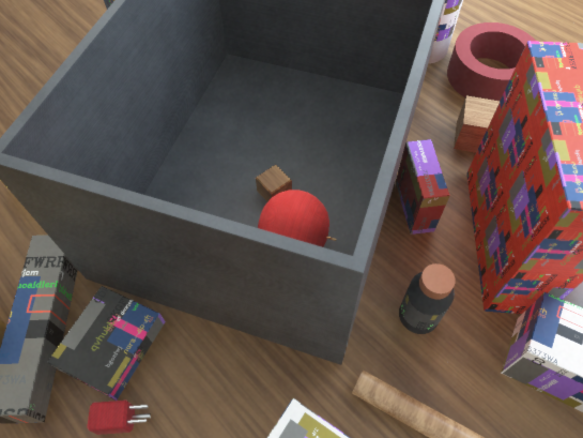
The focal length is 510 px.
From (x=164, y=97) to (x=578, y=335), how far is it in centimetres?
50.6

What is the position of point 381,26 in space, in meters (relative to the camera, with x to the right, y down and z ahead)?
(0.113, -0.241, 0.632)

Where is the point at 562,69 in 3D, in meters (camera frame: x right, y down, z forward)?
(0.238, -0.132, 0.446)

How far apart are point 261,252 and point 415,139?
386 millimetres

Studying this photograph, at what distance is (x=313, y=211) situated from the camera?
0.525 m

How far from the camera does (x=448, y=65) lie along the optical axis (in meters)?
0.728

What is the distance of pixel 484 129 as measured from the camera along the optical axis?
621 millimetres

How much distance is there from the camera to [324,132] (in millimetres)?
678

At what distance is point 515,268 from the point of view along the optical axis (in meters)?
0.468

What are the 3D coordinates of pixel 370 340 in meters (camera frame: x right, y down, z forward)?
(0.083, 0.126, 0.535)

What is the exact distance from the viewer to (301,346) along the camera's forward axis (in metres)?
0.514

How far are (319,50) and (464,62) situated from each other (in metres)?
0.196

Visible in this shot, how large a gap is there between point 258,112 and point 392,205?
0.741 ft

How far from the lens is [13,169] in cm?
38.5

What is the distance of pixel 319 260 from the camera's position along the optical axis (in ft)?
1.116

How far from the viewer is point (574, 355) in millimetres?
450

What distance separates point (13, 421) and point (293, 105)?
49.2cm
